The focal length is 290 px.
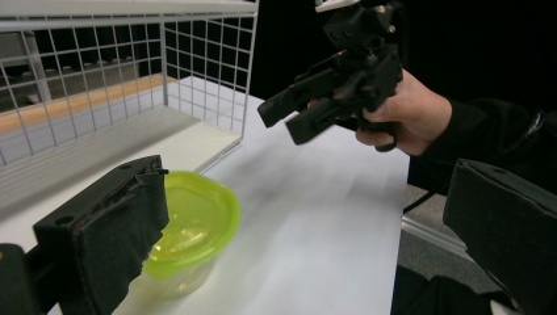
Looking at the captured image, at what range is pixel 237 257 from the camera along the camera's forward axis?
273 mm

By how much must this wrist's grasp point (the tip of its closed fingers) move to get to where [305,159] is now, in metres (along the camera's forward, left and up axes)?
(0.330, -0.032, 0.005)

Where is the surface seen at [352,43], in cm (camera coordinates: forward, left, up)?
(25.5, -6.6, 10.2)

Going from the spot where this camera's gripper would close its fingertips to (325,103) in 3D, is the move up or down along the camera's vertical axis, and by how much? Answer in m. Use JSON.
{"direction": "up", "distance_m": 0.055}

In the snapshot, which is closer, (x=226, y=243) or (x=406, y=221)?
(x=226, y=243)

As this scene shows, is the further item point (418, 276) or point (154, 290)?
point (418, 276)

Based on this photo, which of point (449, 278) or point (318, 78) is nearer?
point (318, 78)

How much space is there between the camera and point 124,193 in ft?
0.231

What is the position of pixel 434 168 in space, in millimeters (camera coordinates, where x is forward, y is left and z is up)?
(319, -175, -12)

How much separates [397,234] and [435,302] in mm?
86

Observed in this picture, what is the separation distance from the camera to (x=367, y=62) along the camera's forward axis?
0.808 ft

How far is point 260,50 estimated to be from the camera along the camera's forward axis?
4.151 feet

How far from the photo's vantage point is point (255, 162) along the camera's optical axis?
0.413 metres

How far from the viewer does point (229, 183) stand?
36.3 cm

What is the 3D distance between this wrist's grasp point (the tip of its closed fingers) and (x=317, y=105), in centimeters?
14.8

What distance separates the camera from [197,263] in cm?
19.3

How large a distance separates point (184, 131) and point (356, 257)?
0.948 ft

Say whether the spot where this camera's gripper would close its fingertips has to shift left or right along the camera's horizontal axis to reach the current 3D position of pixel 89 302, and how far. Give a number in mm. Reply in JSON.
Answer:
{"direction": "left", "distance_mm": 48}

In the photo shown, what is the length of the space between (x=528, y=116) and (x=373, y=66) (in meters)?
0.176

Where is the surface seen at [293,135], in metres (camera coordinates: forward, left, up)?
(0.247, -0.013, 0.019)

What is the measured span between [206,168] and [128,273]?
311 millimetres

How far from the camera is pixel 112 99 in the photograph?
503 mm

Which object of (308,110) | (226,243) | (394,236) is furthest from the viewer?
(394,236)

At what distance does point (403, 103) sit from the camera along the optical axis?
26.5cm

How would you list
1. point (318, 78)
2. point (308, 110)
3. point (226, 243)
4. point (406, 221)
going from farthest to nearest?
1. point (406, 221)
2. point (318, 78)
3. point (308, 110)
4. point (226, 243)

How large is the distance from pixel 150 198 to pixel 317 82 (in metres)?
0.239

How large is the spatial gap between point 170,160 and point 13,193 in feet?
0.489
